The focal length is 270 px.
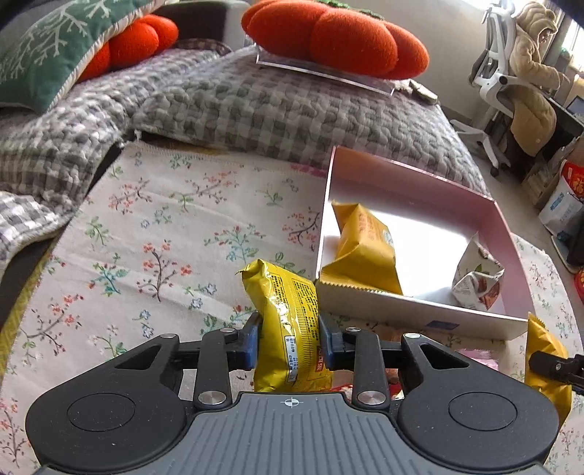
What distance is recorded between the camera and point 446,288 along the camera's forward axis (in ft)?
0.844

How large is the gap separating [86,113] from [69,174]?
0.099m

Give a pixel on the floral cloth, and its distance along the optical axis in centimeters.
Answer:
(164, 238), 23.7 centimeters

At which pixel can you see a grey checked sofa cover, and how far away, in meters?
[292, 110], 0.316 meters

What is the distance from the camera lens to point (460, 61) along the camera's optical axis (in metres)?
1.417

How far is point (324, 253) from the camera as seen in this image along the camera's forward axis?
258 millimetres

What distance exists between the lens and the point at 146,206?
9.98 inches

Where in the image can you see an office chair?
(500, 73)

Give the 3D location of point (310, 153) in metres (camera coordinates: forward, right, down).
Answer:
(0.336, 0.024, -0.128)

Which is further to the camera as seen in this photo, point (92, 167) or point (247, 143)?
point (247, 143)

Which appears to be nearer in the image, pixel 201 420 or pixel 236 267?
pixel 201 420

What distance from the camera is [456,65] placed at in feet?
4.779

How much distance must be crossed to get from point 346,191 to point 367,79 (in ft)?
0.754

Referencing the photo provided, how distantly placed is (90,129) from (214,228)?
0.673 feet

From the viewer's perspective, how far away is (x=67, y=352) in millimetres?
151

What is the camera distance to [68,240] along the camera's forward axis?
0.674ft

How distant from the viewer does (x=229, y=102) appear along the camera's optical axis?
310mm

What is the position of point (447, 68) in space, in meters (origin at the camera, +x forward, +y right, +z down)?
(1.509, 1.215, -1.437)

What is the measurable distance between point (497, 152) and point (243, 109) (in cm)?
182.4

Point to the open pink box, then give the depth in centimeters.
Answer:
(420,311), 19.6 centimeters

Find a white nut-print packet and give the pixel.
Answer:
(476,276)

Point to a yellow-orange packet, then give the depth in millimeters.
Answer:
(365, 249), 198 millimeters
